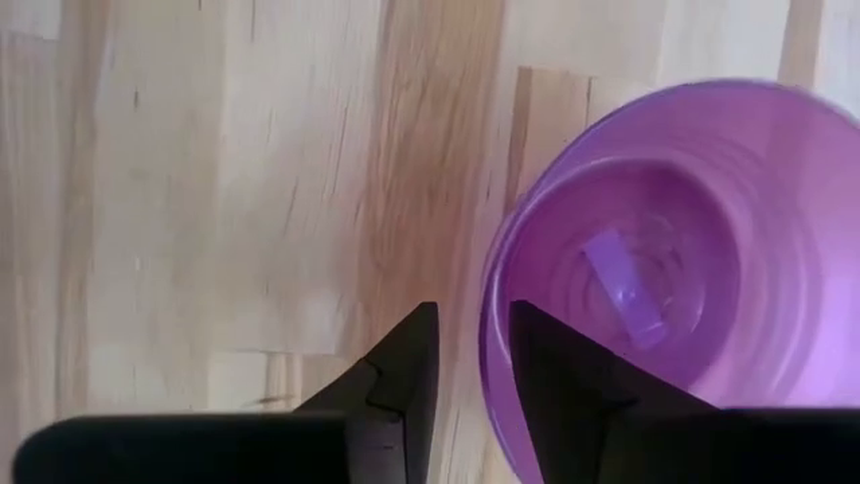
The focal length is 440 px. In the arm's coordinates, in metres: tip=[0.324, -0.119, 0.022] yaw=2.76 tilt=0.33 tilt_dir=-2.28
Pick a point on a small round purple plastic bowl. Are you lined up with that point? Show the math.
Small round purple plastic bowl: pixel (679, 235)
Spot straight below the gripper: (453, 294)
Offset right in the picture ≈ 0.075 m
Offset up in the picture ≈ 0.019 m
Picture right, in the arm's axes = (cos(yaw), sin(yaw)) = (cos(2.76), sin(2.76)) = (-0.928, 0.372)
Picture up, in the arm's axes = (-sin(yaw), cos(yaw)) = (-0.372, -0.928)
Move = offset right * picture right + offset up * picture up = 0.075 * (-0.928, 0.372) + 0.019 * (-0.372, -0.928) = (-0.077, 0.010) m
New position = tip + move = (0.324, -0.119) + (-0.077, 0.010) = (0.247, -0.109) m
Length of the move = sqrt((-0.077)^2 + 0.010^2) = 0.078 m
Lined up (within 0.02 m)? 0.078 >= 0.02, so no
